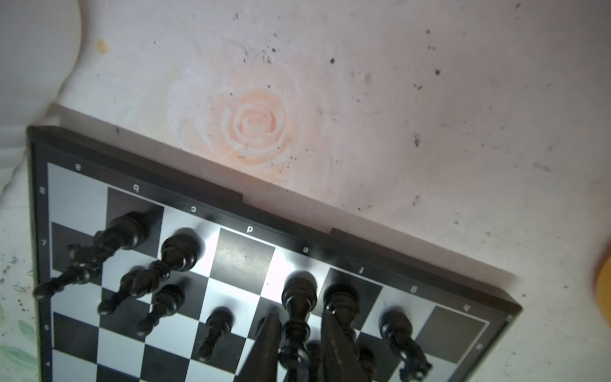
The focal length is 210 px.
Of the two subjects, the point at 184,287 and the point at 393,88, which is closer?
the point at 393,88

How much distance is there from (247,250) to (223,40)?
102 mm

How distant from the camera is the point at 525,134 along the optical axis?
109 mm

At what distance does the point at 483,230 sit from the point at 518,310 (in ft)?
0.146

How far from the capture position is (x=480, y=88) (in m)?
0.105

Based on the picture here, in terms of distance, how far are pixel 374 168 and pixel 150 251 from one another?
13.6 cm

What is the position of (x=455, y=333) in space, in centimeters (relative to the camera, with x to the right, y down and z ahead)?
(9.1, 7.2, 12.5)

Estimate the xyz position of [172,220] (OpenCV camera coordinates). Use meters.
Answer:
(-0.070, 0.010, 0.117)

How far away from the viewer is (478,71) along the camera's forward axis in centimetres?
10.4

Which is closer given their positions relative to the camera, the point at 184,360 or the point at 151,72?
the point at 151,72

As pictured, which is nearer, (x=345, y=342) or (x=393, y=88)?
(x=345, y=342)

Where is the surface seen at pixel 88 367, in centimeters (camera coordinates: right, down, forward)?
(-15.3, 11.2, 15.4)

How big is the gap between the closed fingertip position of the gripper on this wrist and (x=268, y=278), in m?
0.035

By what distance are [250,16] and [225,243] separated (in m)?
0.108

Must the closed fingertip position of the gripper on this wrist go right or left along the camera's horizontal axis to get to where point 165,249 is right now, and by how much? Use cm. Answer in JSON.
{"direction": "left", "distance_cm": 6.9}

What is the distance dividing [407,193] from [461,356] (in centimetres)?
9.9

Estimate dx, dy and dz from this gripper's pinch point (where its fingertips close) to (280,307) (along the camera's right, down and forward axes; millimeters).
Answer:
(-10, 8, 33)

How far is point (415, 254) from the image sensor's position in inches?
5.14

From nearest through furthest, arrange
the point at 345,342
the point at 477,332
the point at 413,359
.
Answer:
the point at 345,342, the point at 413,359, the point at 477,332

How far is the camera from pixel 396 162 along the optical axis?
11.7 centimetres

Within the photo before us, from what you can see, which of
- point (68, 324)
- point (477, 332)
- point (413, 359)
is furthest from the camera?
point (68, 324)

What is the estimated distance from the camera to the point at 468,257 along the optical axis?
0.423 ft

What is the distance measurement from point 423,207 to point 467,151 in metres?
0.035

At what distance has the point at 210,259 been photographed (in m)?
0.122

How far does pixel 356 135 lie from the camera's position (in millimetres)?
115

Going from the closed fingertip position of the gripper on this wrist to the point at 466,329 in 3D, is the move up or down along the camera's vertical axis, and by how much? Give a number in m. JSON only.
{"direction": "down", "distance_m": 0.018}

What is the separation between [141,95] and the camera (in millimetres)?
117
